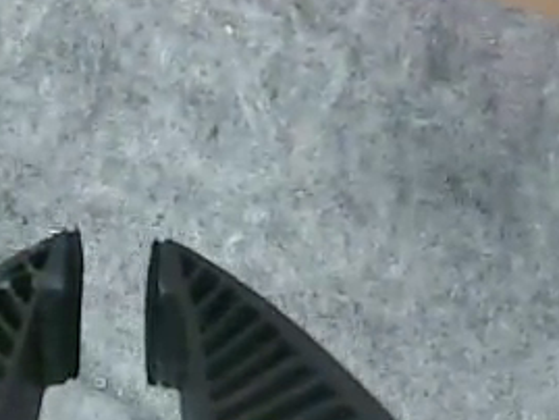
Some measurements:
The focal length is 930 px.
the spot at (321, 269) range from camera: 0.216 metres
Euclidean the spot at (221, 28)–the spot at (321, 269): 0.060 metres
the spot at (501, 184) depth (from camera): 0.218 metres
the spot at (55, 321) camera range: 0.115 metres
depth reading for the spot at (429, 163): 0.218 metres
camera-to-spot at (161, 211) distance: 0.215 metres
the spot at (429, 163) / the spot at (55, 321) distance: 0.122 metres
